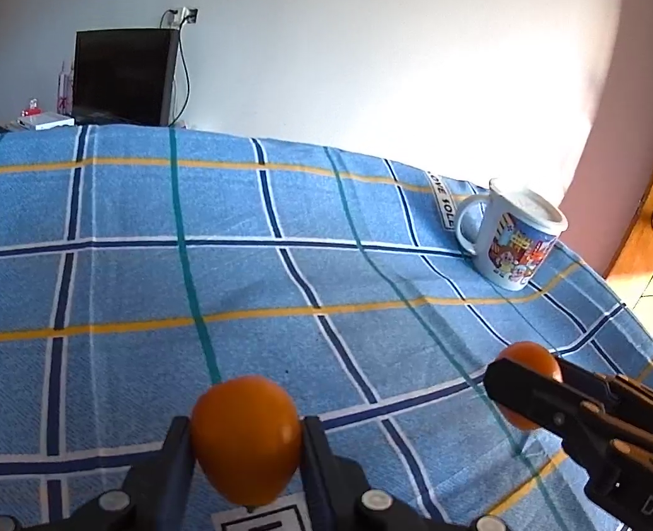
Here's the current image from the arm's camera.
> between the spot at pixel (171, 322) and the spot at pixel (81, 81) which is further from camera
the spot at pixel (81, 81)
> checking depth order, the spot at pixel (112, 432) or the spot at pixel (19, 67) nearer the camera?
the spot at pixel (112, 432)
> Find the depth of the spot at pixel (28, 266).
around 19.1cm
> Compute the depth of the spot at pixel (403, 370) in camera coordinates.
around 22.4cm
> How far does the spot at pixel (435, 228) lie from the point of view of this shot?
around 42.1cm
